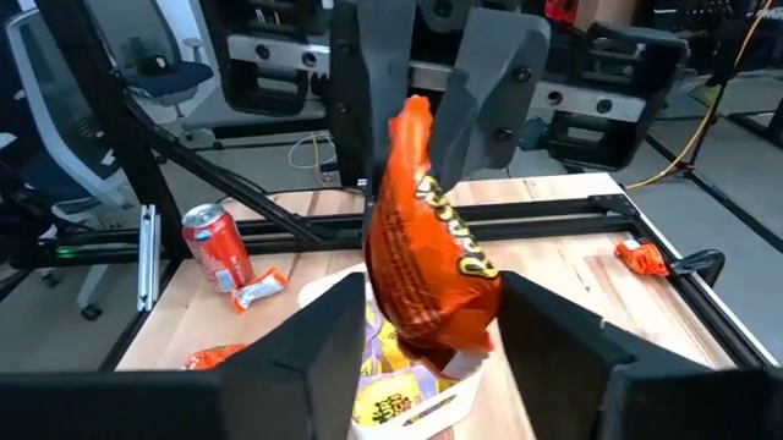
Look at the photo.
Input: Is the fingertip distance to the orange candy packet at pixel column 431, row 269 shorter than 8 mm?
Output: no
